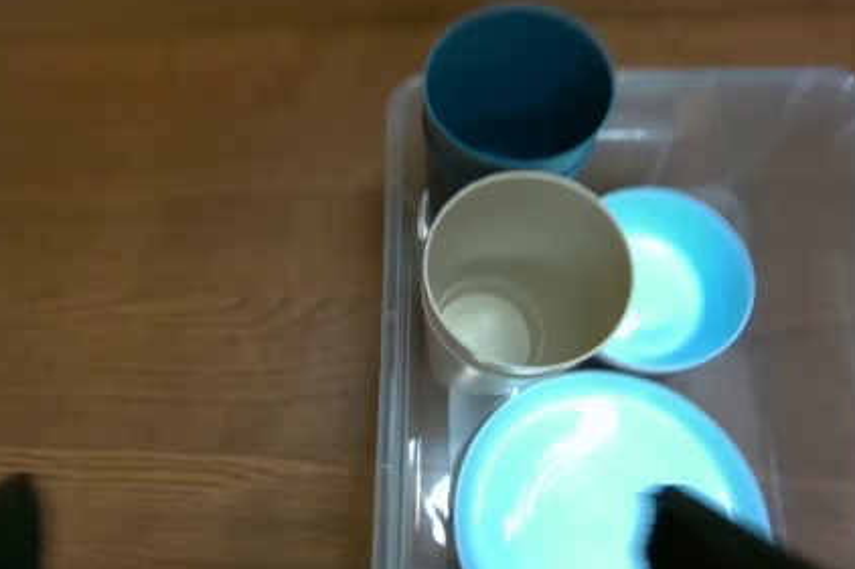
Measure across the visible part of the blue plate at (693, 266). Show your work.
Actual span ≈ 11.6 cm
Edge pixels: (677, 370), (679, 193)
Span in pixels = √((679 − 677)² + (370 − 193)²) = 177 px
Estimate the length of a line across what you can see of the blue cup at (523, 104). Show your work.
Actual span ≈ 9.1 cm
Edge pixels: (425, 111), (613, 98)
Span in pixels = √((613 − 425)² + (111 − 98)²) = 188 px
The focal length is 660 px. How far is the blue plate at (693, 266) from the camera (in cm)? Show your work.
Distance from the camera = focal length × actual span / span in pixels = 660 × 11.6 / 177 = 43.3 cm
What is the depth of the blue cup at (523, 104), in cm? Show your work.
Distance from the camera = focal length × actual span / span in pixels = 660 × 9.1 / 188 = 31.9 cm
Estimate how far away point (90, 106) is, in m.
0.59
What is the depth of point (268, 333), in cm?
50.2
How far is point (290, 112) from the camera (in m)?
0.56
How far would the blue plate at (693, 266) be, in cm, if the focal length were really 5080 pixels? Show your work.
Distance from the camera = focal length × actual span / span in pixels = 5080 × 11.6 / 177 = 332.9 cm
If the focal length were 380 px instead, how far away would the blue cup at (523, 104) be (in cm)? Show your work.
Distance from the camera = focal length × actual span / span in pixels = 380 × 9.1 / 188 = 18.4 cm
